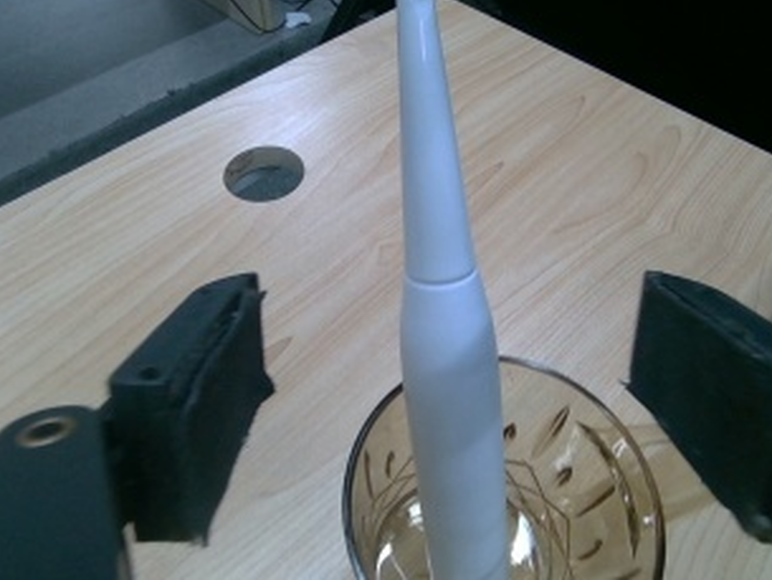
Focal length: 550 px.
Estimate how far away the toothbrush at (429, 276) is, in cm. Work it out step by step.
Physical span: about 1.7 cm
Endpoints: (402, 279), (480, 273)
Span in the image = sqrt((480 - 402)^2 + (279 - 273)^2) = 78 px
Distance from the camera = focal length * physical span / span in the image = 550 * 1.7 / 78 = 12.0 cm
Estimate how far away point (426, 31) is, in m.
0.087
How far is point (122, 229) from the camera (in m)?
0.310
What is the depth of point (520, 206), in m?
0.327
